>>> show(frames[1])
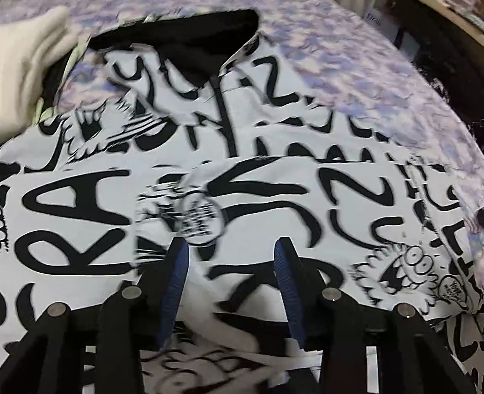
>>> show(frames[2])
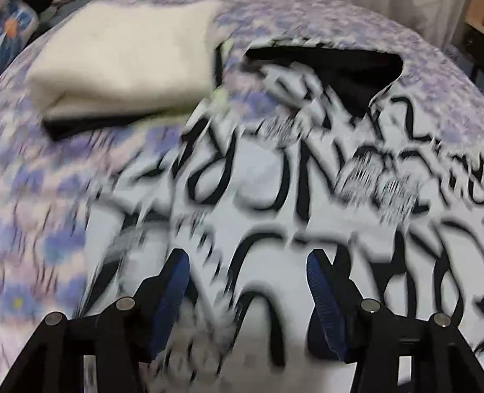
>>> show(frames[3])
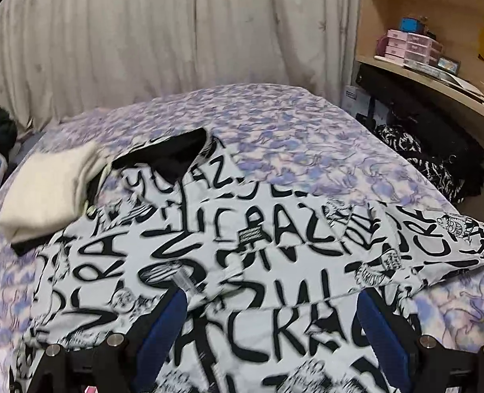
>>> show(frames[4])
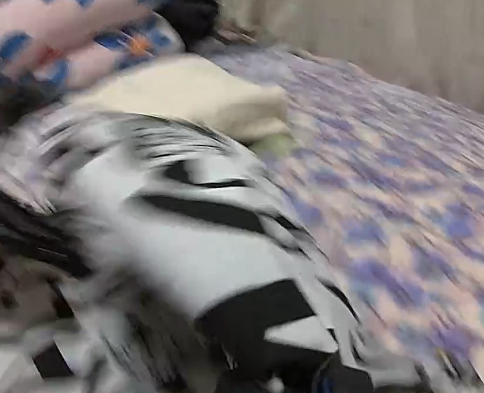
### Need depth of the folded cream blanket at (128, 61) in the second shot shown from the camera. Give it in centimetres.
26

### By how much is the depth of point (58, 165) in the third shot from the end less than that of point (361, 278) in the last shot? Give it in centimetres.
7

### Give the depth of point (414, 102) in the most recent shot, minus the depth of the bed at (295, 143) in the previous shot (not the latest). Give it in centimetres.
18

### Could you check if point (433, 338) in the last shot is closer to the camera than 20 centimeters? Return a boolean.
False

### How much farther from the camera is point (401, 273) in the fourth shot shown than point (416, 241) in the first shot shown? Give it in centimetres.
8

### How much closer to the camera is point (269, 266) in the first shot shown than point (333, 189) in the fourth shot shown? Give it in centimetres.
27

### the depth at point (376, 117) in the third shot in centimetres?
109

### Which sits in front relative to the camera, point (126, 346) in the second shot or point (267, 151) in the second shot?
point (126, 346) in the second shot

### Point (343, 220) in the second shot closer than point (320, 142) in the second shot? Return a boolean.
True

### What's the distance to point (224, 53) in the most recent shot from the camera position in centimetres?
130

